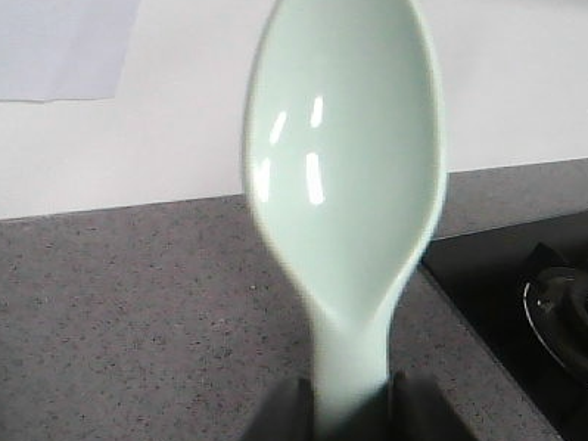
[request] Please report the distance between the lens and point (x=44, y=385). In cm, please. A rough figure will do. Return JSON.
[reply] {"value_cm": 49}
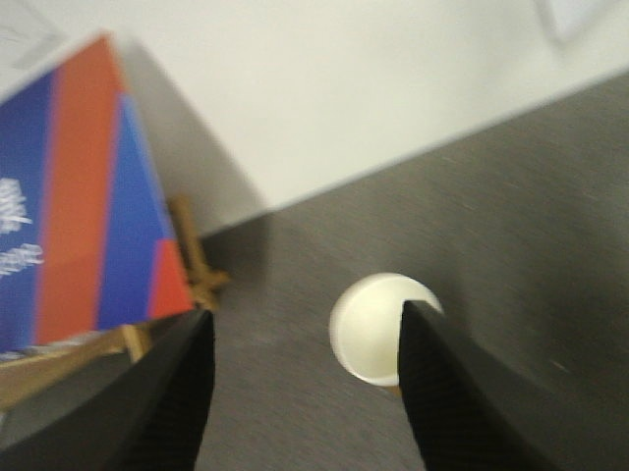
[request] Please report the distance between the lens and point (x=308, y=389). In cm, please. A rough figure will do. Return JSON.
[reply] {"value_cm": 53}
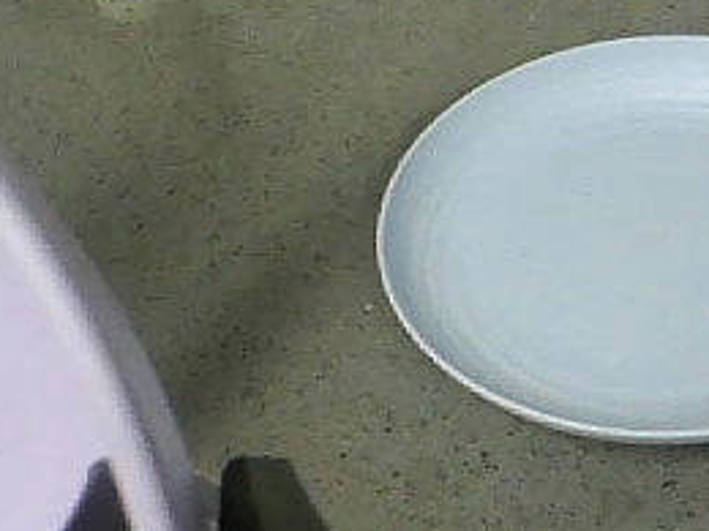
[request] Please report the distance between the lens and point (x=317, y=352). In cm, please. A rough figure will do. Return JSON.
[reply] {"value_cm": 59}
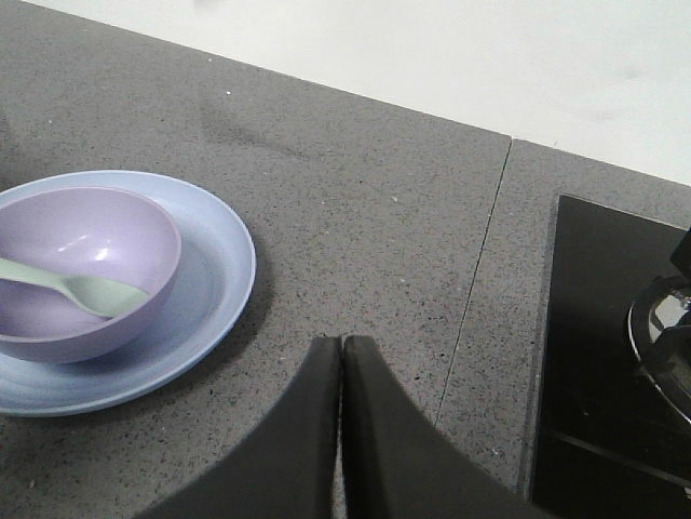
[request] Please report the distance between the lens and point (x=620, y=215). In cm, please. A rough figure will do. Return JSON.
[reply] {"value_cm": 52}
